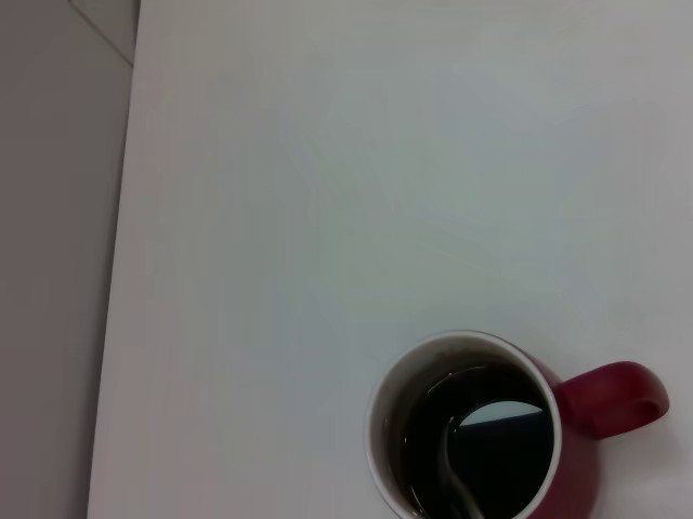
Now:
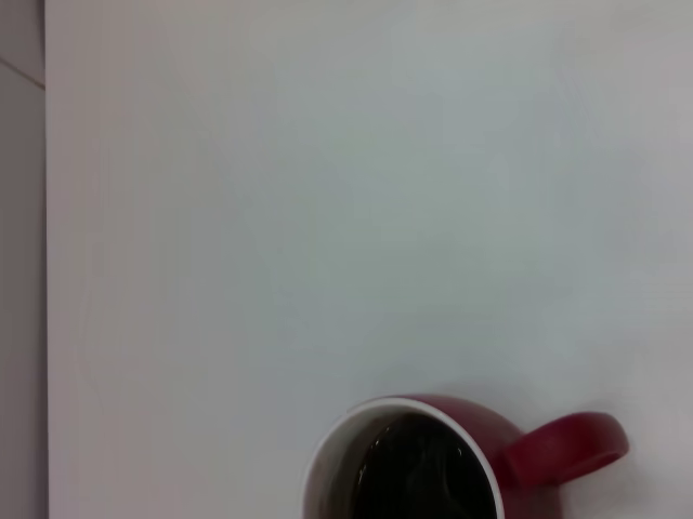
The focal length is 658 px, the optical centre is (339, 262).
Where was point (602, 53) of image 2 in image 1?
[665, 73]
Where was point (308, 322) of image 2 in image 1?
[367, 287]
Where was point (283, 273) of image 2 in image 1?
[347, 242]
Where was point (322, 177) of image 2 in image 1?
[392, 161]
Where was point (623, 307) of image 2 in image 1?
[668, 293]
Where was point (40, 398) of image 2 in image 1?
[99, 339]
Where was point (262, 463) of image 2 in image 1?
[312, 409]
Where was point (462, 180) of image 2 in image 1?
[526, 172]
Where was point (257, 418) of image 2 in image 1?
[310, 369]
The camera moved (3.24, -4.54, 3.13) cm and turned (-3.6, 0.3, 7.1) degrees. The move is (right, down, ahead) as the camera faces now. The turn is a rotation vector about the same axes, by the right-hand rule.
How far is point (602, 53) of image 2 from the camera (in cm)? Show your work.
In image 1: (665, 73)
Lens distortion: small
With the camera's turn undone = (665, 73) rotated by (3.6, -0.3, -7.1) degrees = (639, -12)
Disparity in y = -12 - 53 = -65 px
Pixels from centre = -12 - 262 = -274 px
Depth = (focal length · move down - pixels from centre · move ahead) / disparity = (658 · (-4.54) - (-274) · 3.13) / (-65) = (-2987.32 - (-857.62)) / (-65) = -2129.7 / (-65) = 32.8 cm
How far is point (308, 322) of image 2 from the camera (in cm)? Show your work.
In image 1: (367, 287)
Lens distortion: small
With the camera's turn undone = (367, 287) rotated by (3.6, -0.3, -7.1) degrees = (364, 242)
Disparity in y = 242 - 322 = -80 px
Pixels from centre = 242 - 262 = -20 px
Depth = (focal length · move down - pixels from centre · move ahead) / disparity = (658 · (-4.54) - (-20) · 3.13) / (-80) = (-2987.32 - (-62.6)) / (-80) = -2924.72 / (-80) = 36.6 cm
